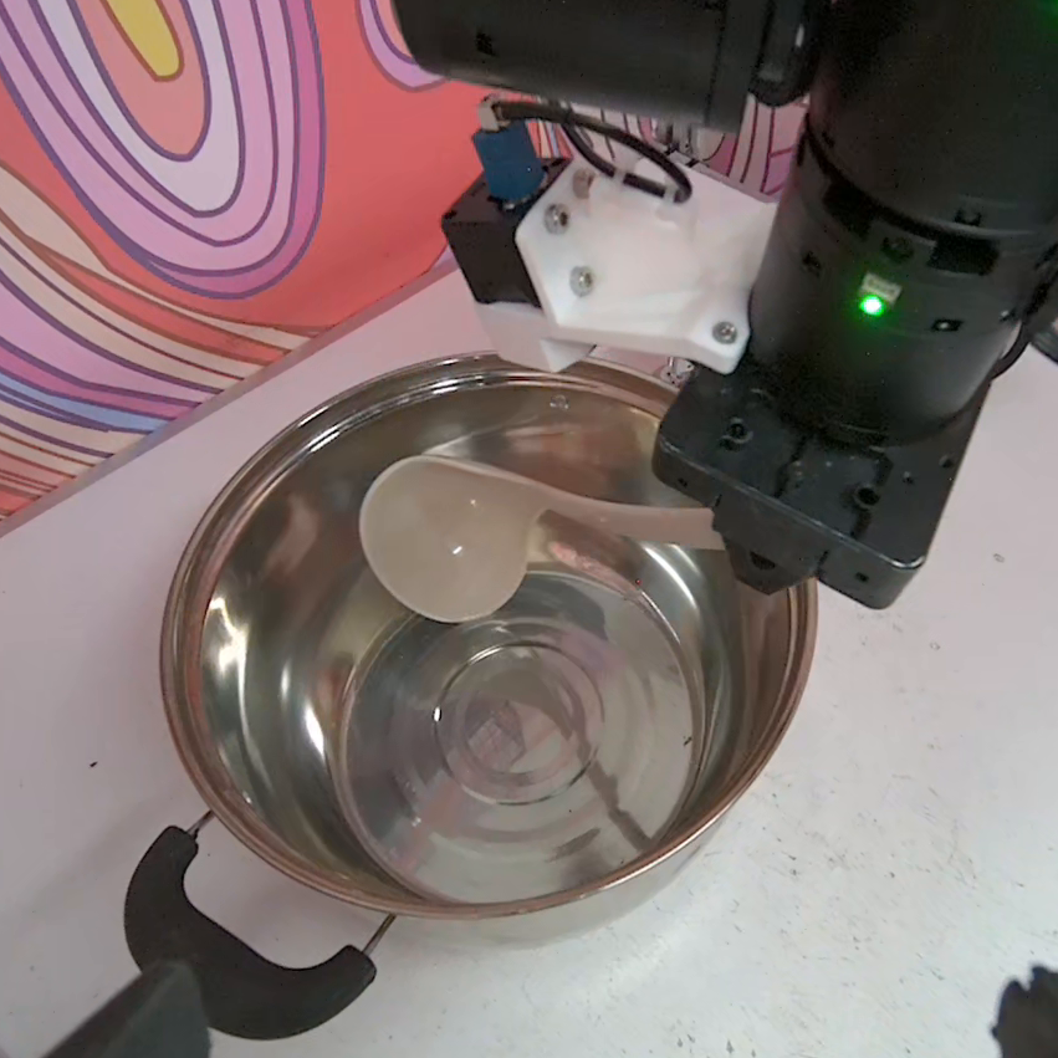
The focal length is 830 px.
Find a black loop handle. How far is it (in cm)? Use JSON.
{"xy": [265, 1003], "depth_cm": 24.6}
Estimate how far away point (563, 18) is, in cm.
12.8
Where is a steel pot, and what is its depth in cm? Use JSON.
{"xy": [489, 775], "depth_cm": 41.5}
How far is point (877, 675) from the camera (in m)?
0.452
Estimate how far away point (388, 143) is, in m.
0.629
